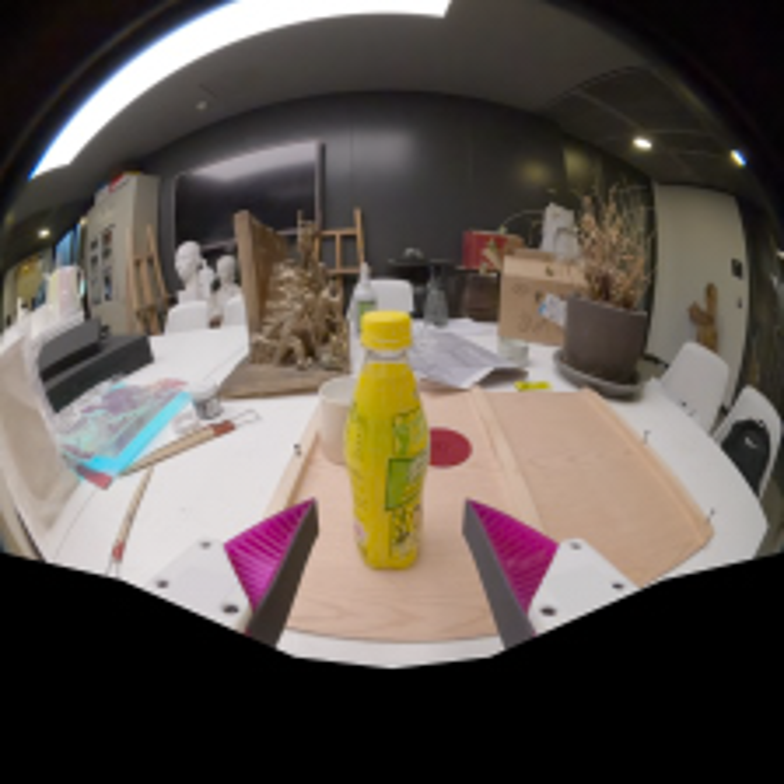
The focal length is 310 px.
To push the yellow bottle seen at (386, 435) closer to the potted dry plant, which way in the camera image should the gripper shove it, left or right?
Right.

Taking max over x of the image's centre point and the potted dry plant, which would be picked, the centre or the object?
The object.

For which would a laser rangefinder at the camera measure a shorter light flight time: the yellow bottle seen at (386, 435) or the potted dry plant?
The yellow bottle.

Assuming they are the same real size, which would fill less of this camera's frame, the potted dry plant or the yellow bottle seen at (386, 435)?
The potted dry plant.

